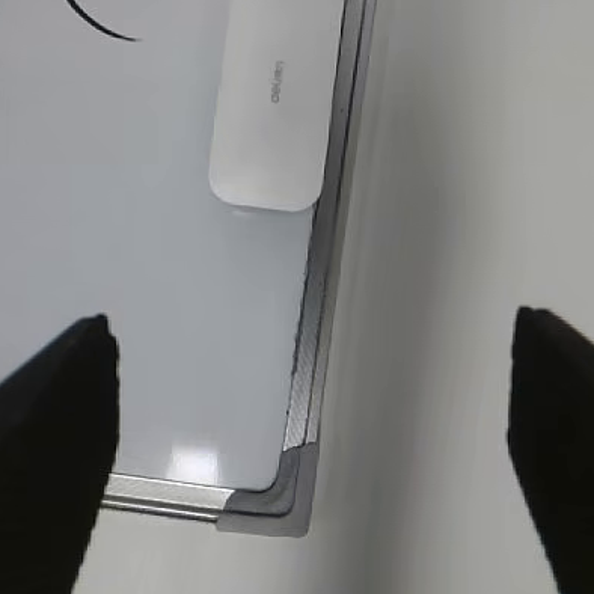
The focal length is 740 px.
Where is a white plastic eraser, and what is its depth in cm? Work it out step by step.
Pixel: (275, 107)
Endpoints: (221, 84), (331, 98)
Span in the image = √((331 − 221)² + (98 − 84)²) = 111 px
Actual span ≈ 6.4 cm
Distance from the camera = focal length × actual span ÷ span in the image = 740 × 6.4 ÷ 111 = 42.7 cm
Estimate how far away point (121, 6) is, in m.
0.439
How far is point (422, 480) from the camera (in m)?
0.403
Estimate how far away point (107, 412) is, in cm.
11.4
